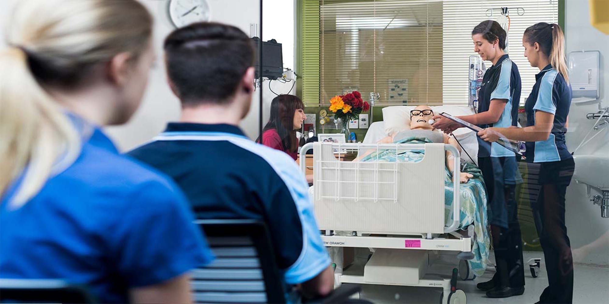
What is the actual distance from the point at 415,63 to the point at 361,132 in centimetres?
43

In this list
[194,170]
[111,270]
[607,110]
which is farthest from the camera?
[607,110]

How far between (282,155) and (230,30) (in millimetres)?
303

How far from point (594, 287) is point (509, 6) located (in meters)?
1.34

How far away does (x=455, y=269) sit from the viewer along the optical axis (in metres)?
3.02

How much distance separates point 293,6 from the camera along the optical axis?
2969 mm

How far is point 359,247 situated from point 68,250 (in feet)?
8.20

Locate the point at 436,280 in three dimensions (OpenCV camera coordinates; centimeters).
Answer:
(67, 65, 298)

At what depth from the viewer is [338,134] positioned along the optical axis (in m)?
2.99

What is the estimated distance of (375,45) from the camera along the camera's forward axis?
2.94 metres

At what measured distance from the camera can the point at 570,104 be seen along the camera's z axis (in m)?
2.68

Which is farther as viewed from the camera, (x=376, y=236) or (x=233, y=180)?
(x=376, y=236)

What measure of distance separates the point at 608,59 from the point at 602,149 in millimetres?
413

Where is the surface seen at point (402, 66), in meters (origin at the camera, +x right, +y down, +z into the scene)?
(0.49, -0.42, 2.90)

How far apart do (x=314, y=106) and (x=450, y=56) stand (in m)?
0.71

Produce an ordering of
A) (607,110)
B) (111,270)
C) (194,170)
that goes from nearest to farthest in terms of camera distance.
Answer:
(111,270)
(194,170)
(607,110)

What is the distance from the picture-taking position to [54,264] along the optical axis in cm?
65

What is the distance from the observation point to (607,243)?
9.01 ft

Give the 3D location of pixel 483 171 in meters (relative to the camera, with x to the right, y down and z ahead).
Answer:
(0.86, 0.09, 2.83)

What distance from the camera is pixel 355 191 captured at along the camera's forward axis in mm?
2848

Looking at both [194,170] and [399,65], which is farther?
[399,65]

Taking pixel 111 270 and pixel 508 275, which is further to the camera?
pixel 508 275

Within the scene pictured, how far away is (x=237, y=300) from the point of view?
3.32 ft
